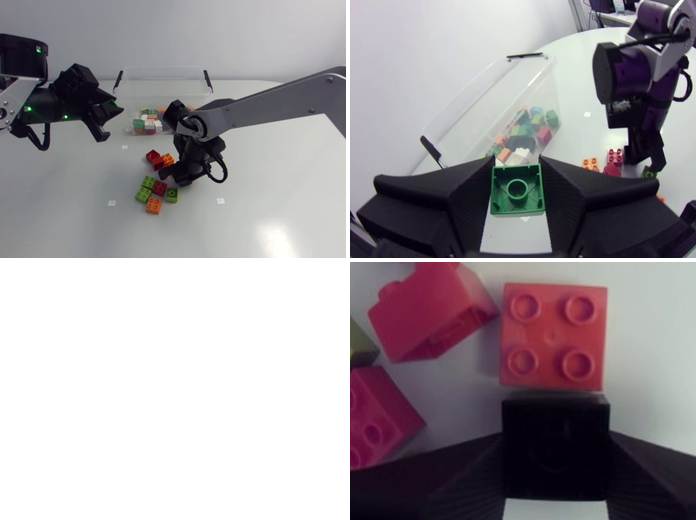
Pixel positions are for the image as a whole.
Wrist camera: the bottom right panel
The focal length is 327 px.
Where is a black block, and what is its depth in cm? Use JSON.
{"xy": [554, 444], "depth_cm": 9.1}
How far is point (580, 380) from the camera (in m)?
0.093
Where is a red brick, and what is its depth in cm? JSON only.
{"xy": [554, 334], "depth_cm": 9.6}
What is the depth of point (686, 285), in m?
0.112
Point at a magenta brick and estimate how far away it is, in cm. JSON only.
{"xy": [372, 416], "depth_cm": 10.1}
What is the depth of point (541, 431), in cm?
9.1
